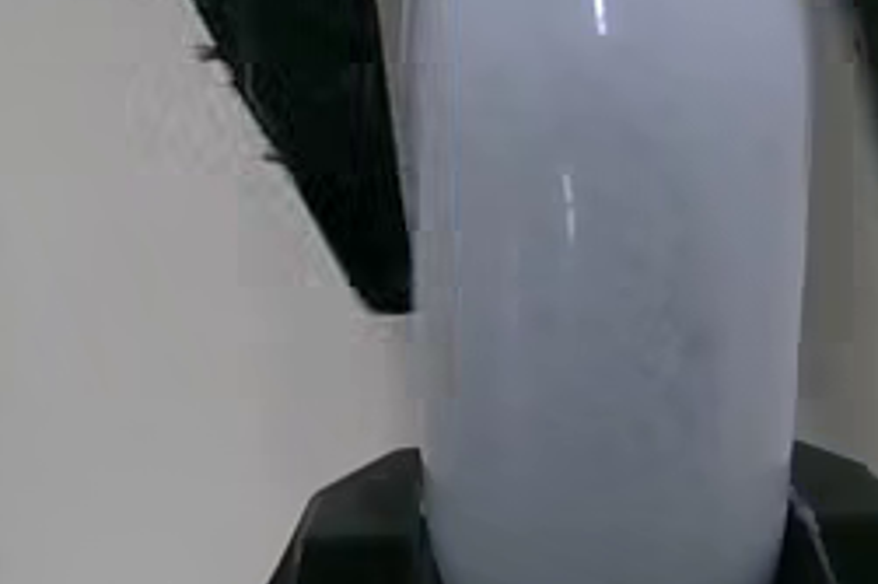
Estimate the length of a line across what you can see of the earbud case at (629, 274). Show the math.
True size ≈ 2.1 cm
Endpoints: (414, 274), (802, 274)
Size in the image = 802 - 414 = 388 px
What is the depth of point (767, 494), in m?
0.075
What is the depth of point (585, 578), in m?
0.073
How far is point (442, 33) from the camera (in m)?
0.072
